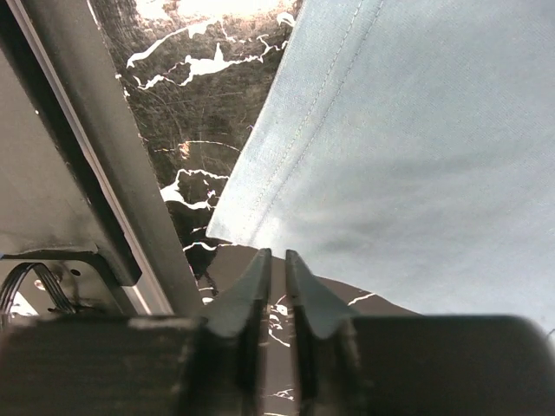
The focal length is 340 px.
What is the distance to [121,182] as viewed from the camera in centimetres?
19.2

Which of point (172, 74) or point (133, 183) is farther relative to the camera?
point (133, 183)

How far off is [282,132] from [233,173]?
3.2cm

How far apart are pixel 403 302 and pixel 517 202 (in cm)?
8.4

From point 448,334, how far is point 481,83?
0.398ft

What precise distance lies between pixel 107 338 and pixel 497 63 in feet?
0.47

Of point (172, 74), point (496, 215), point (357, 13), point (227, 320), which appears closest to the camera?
point (227, 320)

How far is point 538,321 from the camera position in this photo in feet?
0.65

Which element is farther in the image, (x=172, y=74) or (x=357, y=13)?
(x=172, y=74)

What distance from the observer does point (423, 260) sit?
0.18 metres

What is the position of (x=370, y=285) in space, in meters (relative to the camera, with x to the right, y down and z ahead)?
(0.052, 0.042, 0.195)

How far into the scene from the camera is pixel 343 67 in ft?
0.41

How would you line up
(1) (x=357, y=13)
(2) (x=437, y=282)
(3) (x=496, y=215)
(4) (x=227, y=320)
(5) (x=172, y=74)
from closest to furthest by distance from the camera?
(4) (x=227, y=320), (1) (x=357, y=13), (5) (x=172, y=74), (3) (x=496, y=215), (2) (x=437, y=282)

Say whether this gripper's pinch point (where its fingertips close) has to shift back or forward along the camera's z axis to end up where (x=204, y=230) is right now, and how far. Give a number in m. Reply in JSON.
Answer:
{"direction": "forward", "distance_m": 0.035}

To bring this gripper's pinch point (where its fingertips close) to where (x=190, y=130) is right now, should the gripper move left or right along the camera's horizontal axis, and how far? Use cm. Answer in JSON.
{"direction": "left", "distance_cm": 3.8}

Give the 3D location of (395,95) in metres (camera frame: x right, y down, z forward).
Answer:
(0.044, -0.044, 0.129)

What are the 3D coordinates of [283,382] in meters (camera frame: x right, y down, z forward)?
(0.002, 0.142, 0.280)

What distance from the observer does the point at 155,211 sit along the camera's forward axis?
0.20 metres

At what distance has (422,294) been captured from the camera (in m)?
0.19

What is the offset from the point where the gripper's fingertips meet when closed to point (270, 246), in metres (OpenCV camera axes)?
(-0.004, 0.000, 0.037)

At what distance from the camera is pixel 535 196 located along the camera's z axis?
5.81 inches

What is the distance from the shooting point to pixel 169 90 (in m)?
0.14

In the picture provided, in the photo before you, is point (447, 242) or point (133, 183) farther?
point (133, 183)

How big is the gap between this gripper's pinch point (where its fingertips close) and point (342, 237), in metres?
0.04

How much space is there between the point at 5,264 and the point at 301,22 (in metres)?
0.22

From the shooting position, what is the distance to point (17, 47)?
14.0cm

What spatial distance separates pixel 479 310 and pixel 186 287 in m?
0.19
